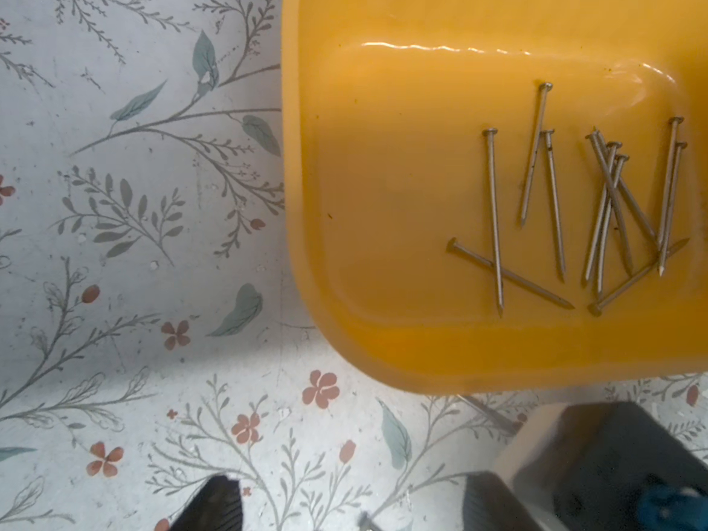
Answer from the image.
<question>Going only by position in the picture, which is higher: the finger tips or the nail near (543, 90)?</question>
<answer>The nail near (543, 90) is higher in the picture.</answer>
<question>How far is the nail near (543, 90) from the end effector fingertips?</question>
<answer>The nail near (543, 90) is 20.9 cm away.</answer>
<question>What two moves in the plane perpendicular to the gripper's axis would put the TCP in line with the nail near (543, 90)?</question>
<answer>It's 10.4 cm right and 6.8 cm up.</answer>
